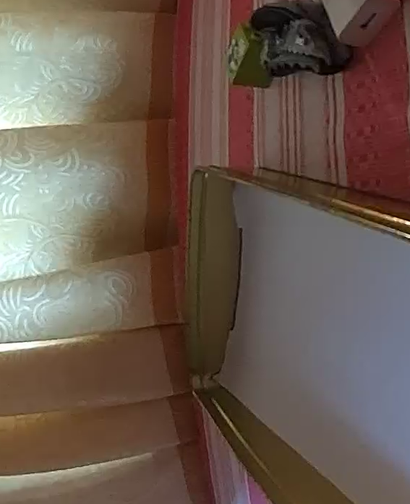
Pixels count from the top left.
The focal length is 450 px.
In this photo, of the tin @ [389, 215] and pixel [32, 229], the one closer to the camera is the tin @ [389, 215].
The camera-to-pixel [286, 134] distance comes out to 11.6 inches.
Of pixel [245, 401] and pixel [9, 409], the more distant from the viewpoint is pixel [9, 409].
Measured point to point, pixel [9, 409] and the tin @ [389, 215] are 18.6 inches apart.
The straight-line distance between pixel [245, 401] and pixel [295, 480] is 3.8 inches.
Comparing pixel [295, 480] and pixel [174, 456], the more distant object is pixel [174, 456].
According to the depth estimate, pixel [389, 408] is 8.2 inches from the camera.
